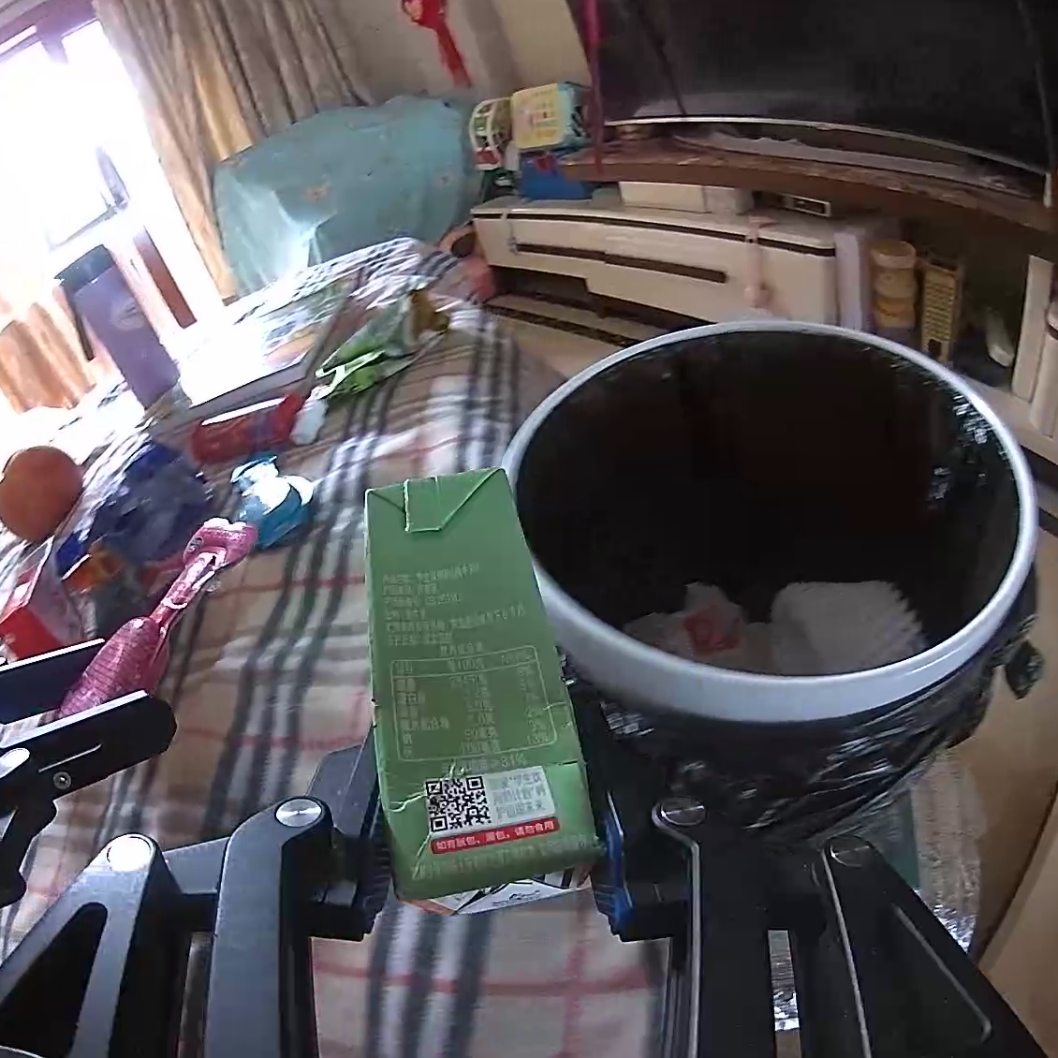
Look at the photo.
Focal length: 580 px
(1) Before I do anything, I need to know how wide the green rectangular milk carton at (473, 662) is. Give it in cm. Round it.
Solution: 3 cm.
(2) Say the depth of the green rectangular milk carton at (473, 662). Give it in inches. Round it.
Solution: 4 in.
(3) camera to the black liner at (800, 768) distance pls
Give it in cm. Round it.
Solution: 13 cm.
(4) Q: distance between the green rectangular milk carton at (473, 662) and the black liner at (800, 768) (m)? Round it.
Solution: 0.10 m.
